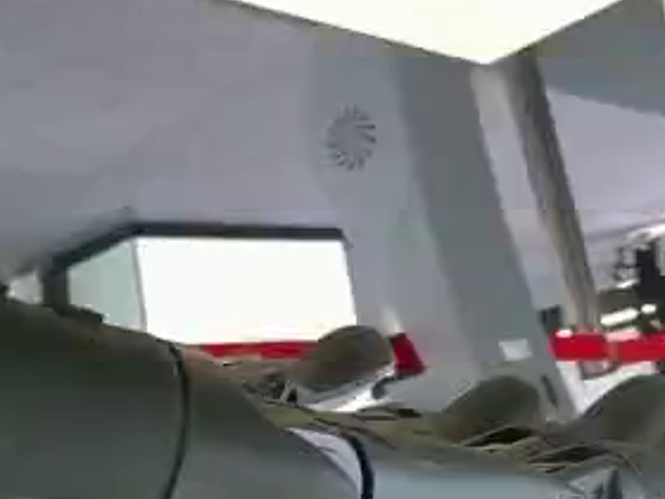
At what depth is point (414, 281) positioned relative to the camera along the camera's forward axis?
4.729 ft

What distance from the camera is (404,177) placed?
1.449 meters

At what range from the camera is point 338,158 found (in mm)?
1543

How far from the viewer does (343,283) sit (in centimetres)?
432.9

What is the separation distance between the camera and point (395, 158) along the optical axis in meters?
1.463
